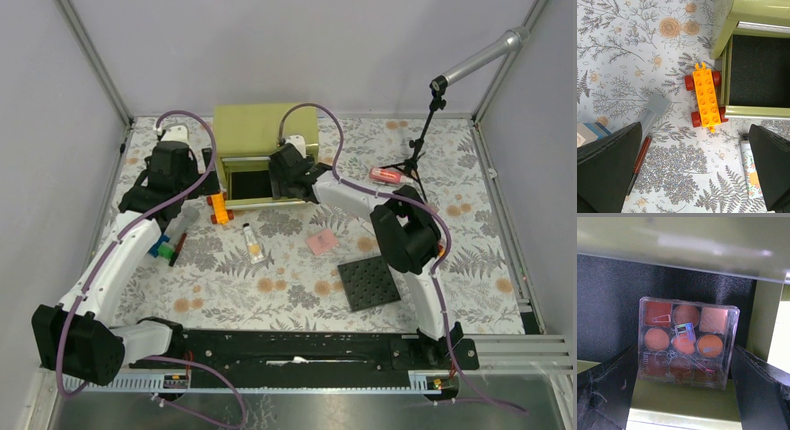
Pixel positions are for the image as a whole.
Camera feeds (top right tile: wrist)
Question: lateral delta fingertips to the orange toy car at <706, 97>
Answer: 1.7 cm to the right

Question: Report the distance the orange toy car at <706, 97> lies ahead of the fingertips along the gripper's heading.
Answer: around 13.7 cm

